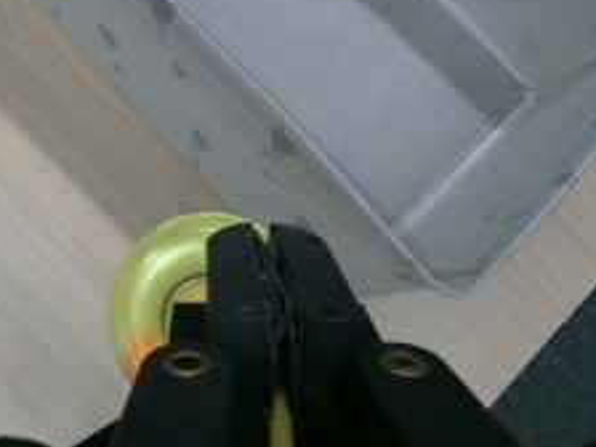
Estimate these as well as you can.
Distance of the bin at (389,89) from the lens?
Around 522 millimetres.

Does the point at (251,328) fall at a range of less than 100 millimetres from the camera? Answer yes or no.
Yes.

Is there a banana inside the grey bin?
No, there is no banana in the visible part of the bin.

camera to the point at (110,371) distance pls
Around 435 millimetres.

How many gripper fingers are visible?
There are two gripper fingers.

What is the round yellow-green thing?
A shiny ring-shaped object

